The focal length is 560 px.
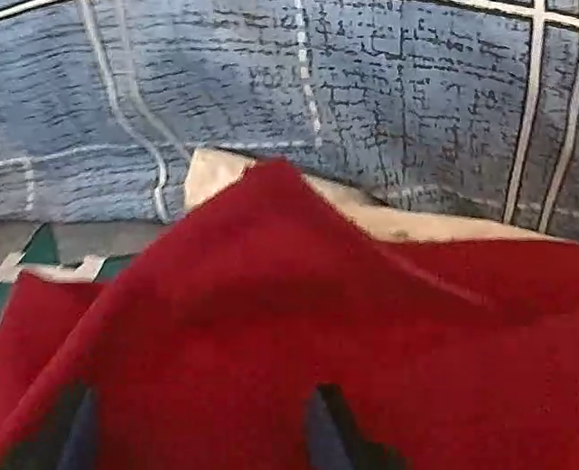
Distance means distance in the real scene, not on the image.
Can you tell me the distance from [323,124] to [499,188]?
62 mm

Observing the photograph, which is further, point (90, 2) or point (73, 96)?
point (73, 96)

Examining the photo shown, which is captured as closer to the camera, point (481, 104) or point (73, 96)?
point (481, 104)

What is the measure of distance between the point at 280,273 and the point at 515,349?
6.1 cm

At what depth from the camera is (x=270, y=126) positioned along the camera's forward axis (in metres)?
0.180

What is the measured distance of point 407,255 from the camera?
16.1 centimetres

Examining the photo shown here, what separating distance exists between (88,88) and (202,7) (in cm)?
6.6

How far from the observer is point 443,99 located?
0.159m

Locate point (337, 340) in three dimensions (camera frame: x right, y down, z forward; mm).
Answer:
(11, 24, 128)

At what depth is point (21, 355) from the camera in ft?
0.454

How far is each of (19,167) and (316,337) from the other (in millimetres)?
181

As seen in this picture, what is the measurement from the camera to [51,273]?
216mm

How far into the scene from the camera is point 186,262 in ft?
0.438

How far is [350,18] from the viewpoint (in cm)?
15.2

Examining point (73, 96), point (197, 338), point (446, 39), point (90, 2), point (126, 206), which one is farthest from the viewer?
point (126, 206)

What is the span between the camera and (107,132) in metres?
0.211

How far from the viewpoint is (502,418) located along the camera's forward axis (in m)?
0.113

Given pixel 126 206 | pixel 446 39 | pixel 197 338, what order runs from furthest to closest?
pixel 126 206
pixel 446 39
pixel 197 338

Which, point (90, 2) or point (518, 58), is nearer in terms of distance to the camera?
point (518, 58)

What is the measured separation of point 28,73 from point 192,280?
129 mm

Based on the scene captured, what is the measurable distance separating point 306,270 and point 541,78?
0.288 feet

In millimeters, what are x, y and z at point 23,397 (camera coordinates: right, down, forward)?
(-68, 42, 128)

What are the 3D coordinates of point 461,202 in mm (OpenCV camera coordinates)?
(59, -11, 183)
